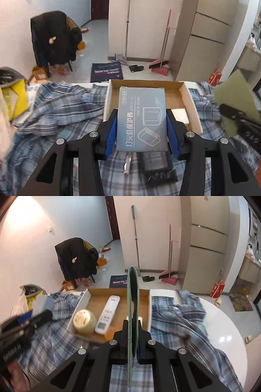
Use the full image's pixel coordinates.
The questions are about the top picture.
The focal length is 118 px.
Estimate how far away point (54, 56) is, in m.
1.055
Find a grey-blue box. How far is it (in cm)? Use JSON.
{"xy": [142, 116], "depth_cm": 10.2}
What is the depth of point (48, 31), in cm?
89.7
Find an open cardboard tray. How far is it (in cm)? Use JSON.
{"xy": [188, 93], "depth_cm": 34.2}
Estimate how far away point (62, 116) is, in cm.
25.1
